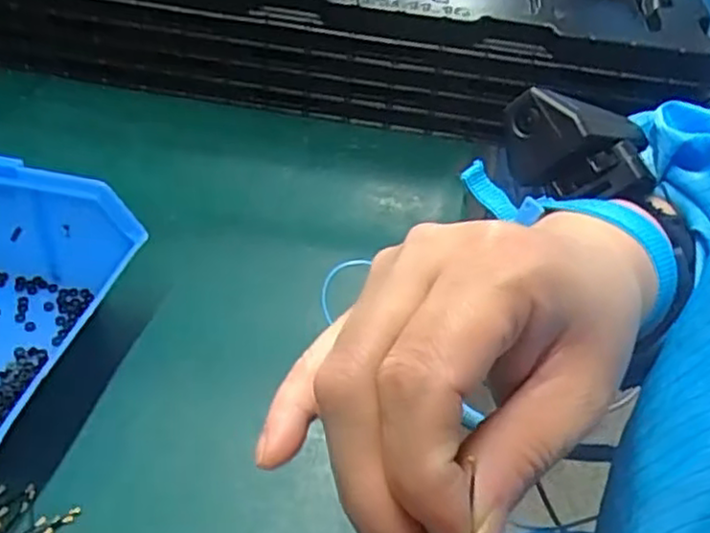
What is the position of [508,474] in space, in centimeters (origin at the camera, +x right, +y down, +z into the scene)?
(3.3, 4.4, 15.0)

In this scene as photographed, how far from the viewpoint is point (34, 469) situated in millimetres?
276

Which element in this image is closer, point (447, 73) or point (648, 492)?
point (648, 492)

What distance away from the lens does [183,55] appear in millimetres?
474

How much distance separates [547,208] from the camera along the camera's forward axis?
23.9 cm

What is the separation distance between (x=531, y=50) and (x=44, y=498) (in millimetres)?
363

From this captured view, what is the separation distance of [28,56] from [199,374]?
1.044 feet

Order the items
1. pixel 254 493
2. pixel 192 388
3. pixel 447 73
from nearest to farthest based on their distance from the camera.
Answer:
pixel 254 493 → pixel 192 388 → pixel 447 73

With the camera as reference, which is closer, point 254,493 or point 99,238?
point 254,493

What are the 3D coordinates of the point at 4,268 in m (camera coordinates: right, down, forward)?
(-0.173, 0.000, 0.351)

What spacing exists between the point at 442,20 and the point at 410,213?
5.14 inches

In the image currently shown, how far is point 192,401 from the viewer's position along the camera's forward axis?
12.32 inches

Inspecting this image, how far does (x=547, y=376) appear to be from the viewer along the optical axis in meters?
0.164

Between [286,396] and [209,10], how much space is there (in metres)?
0.346

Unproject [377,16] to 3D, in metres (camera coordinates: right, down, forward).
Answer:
(0.015, -0.162, 0.439)

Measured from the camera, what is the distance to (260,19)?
45.5 centimetres

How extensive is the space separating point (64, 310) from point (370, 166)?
0.206m

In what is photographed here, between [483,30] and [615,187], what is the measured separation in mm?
221

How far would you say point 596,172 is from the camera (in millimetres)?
252

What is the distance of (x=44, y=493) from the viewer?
0.885ft

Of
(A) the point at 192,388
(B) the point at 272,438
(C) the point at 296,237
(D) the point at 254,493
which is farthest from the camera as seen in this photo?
(C) the point at 296,237

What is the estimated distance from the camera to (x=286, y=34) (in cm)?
45.6

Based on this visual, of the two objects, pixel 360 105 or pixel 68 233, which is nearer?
pixel 68 233
